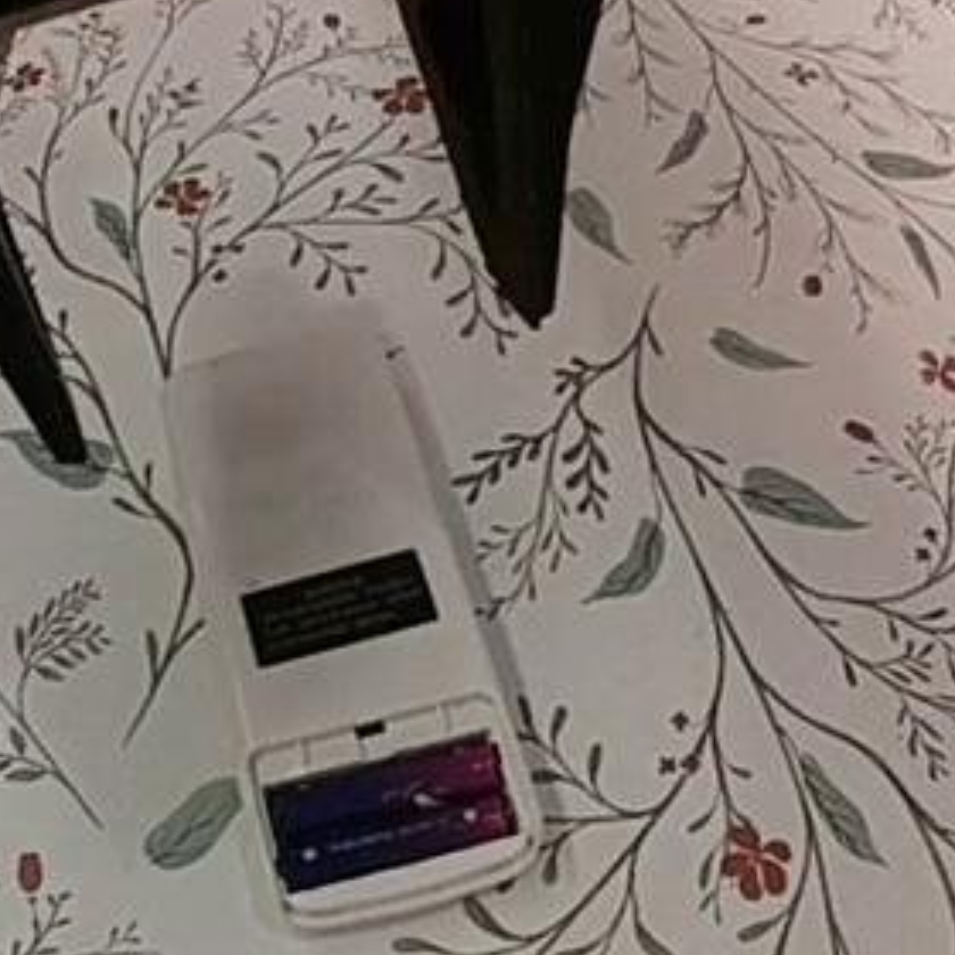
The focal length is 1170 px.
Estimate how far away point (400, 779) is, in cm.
21.9
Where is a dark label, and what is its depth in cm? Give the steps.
Pixel: (380, 598)
Edge pixels: (249, 633), (423, 584)
Size in the image = √((423 - 249)² + (633 - 584)²) = 181 px
Actual size ≈ 3.6 cm
Distance from the camera = focal length · actual size / size in the image = 1170 · 3.6 / 181 = 23.3 cm
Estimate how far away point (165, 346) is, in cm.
29.3
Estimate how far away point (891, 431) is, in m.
0.271
